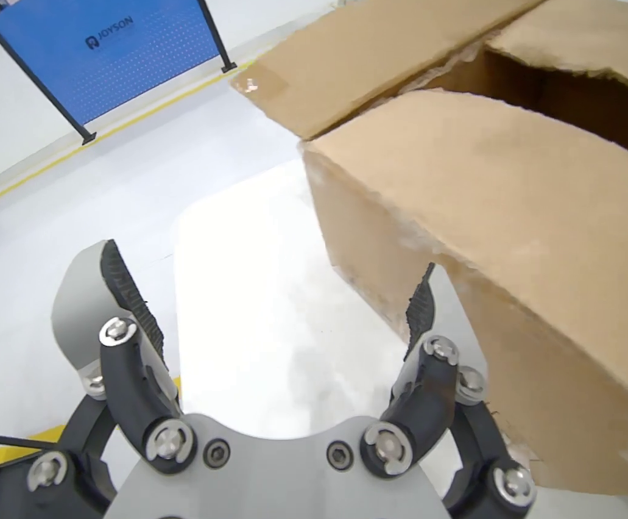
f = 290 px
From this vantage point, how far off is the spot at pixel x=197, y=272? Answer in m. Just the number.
0.363
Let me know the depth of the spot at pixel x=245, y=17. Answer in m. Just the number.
2.246
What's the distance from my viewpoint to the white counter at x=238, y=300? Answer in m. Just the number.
0.330
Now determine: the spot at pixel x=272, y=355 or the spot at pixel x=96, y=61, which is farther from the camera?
spot at pixel x=96, y=61
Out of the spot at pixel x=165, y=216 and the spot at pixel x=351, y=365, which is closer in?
spot at pixel x=351, y=365
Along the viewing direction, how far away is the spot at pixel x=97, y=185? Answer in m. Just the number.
1.876
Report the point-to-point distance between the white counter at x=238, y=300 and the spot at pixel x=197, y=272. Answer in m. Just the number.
0.077
